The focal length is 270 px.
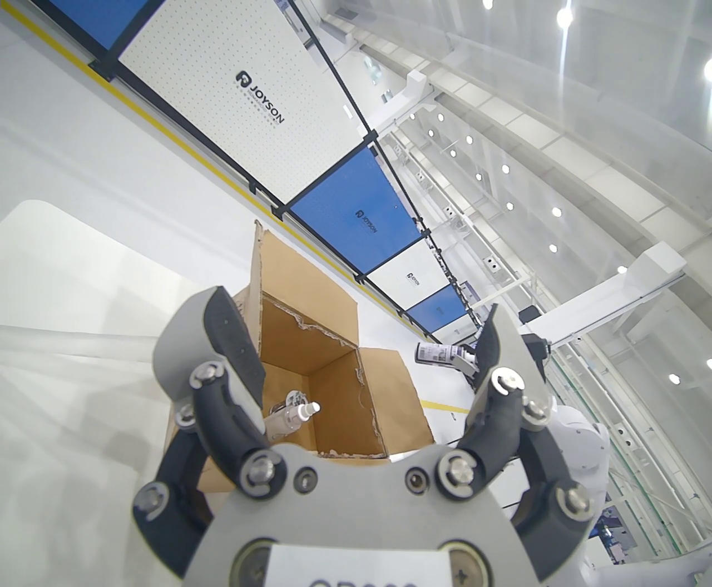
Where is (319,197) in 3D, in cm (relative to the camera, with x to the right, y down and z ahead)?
(-39.9, -94.5, 256.2)

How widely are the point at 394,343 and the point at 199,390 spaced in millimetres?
3437

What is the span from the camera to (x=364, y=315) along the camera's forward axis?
307.1 cm

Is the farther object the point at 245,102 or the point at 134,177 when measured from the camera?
the point at 245,102

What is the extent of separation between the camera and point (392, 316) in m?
4.001

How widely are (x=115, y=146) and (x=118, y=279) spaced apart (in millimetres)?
1576

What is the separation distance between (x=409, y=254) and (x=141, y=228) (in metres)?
2.773

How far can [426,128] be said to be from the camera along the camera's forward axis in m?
6.440

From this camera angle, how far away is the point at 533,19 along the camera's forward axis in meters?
3.358

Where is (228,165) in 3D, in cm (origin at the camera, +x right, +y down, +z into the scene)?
(-116.1, -113.4, 228.8)

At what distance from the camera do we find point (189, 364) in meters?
0.083

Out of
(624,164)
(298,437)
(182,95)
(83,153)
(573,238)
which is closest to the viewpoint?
(298,437)

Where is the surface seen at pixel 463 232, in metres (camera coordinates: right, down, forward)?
(2.397, -1.445, 6.140)

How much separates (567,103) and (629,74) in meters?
1.087

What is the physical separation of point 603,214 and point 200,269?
5.782 m

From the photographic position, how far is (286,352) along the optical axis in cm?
53.3

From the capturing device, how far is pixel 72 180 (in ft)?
3.475

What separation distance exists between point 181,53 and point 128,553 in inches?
94.59

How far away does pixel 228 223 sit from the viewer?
188.4 cm

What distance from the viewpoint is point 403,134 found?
21.024ft

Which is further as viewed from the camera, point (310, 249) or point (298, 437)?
point (310, 249)

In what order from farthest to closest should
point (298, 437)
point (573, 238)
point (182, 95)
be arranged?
point (573, 238) → point (182, 95) → point (298, 437)

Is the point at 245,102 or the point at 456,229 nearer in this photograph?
the point at 245,102
